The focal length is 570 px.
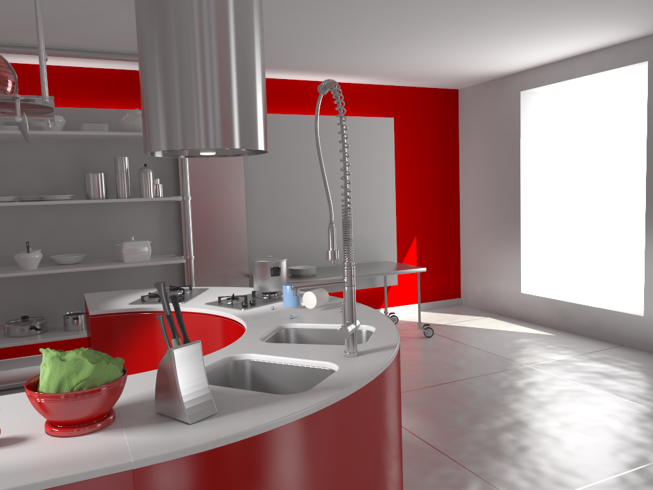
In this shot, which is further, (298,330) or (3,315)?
(3,315)

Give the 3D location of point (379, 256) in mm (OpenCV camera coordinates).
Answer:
(564, 126, 6059)

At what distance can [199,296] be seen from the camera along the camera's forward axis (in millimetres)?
3090

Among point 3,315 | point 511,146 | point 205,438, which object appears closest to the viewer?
point 205,438

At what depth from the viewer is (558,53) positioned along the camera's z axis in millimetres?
5066

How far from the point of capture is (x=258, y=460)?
52.5 inches

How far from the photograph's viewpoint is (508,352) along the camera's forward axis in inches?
192

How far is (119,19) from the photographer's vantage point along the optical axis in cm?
371

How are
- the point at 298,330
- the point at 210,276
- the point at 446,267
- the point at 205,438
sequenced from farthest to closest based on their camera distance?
the point at 446,267, the point at 210,276, the point at 298,330, the point at 205,438

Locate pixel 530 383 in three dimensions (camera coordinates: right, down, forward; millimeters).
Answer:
(1480, 1003, 4108)

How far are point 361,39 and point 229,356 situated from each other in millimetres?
3214

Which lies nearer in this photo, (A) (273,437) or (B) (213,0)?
(A) (273,437)

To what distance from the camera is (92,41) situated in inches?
166

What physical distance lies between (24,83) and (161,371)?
436 cm

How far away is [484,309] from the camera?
21.6 feet

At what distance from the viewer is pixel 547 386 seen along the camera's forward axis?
402 centimetres

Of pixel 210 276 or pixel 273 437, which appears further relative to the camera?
pixel 210 276

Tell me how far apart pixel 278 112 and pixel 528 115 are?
2605mm

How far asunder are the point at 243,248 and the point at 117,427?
4020mm

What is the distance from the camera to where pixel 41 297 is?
469cm

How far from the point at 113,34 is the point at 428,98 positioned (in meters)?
3.69

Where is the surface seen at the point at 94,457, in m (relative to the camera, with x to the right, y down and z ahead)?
(-0.49, 0.45, 1.20)

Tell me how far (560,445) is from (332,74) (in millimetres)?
3988
